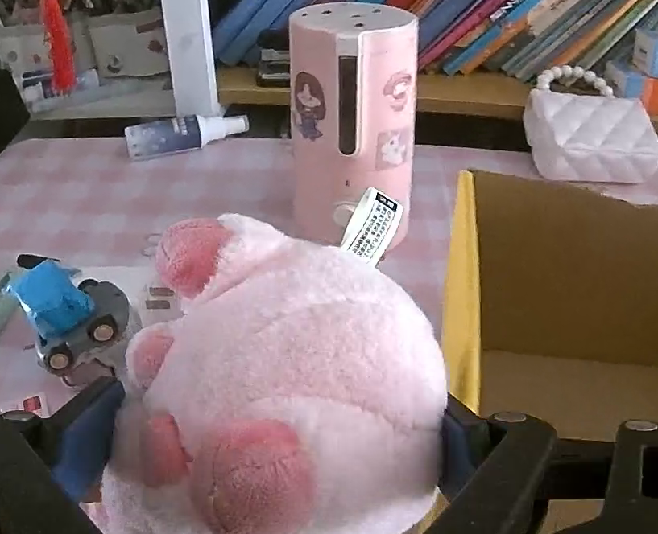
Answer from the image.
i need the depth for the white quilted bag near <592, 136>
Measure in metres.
0.500 m
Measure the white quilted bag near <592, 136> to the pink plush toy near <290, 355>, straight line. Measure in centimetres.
48.3 cm
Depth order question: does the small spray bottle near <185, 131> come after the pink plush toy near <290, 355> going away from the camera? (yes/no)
yes
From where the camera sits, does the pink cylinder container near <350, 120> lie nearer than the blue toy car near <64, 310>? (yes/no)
no
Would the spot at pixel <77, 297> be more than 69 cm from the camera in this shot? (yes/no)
no
